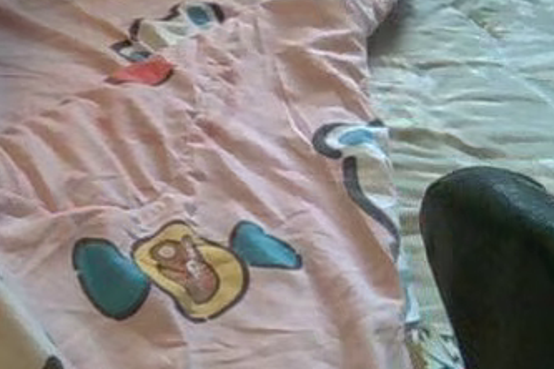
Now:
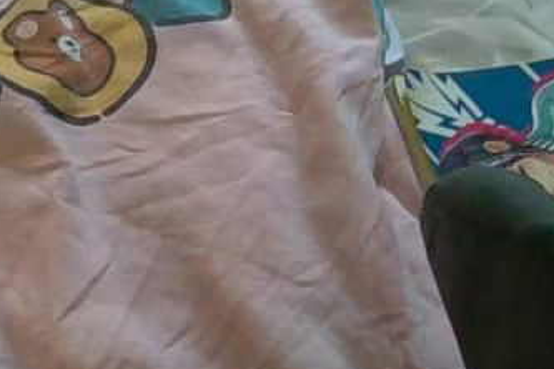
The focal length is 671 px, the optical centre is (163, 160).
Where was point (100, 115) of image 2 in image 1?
[206, 318]
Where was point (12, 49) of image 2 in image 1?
[155, 262]
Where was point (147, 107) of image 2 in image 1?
[240, 318]
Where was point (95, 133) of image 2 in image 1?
[202, 330]
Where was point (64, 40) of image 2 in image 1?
[190, 263]
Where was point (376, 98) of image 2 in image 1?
[399, 341]
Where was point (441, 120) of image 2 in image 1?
[442, 367]
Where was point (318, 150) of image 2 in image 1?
[356, 368]
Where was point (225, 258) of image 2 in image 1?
out of view
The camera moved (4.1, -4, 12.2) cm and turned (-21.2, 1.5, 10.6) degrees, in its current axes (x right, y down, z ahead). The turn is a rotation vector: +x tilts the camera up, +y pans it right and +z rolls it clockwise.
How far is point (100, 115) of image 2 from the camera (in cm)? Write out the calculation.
In image 1: (206, 318)
Lens distortion: small
Corrected for the turn = (206, 318) rotated by (21.2, -1.5, -10.6) degrees = (193, 59)
Shift in x = 193 - 100 = 93 px
Pixels from centre = 193 - 163 = 30 px
Depth = (focal length * move right - pixels from centre * move ahead) / shift = (671 * 4.1 - 30 * 12.2) / 93 = (2751.1 - 366) / 93 = 2385.1 / 93 = 25.6 cm
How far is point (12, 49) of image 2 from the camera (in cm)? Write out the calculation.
In image 1: (155, 262)
Lens distortion: small
Corrected for the turn = (155, 262) rotated by (21.2, -1.5, -10.6) degrees = (133, 13)
Shift in x = 133 - 12 = 121 px
Pixels from centre = 133 - 163 = -30 px
Depth = (focal length * move right - pixels from centre * move ahead) / shift = (671 * 4.1 - (-30) * 12.2) / 121 = (2751.1 - (-366)) / 121 = 3117.1 / 121 = 25.8 cm
